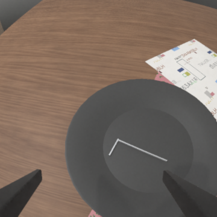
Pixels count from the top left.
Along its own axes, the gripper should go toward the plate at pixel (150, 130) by 7.4 centimetres right and 0.9 centimetres up.
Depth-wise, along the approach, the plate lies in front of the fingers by 13.8 centimetres.
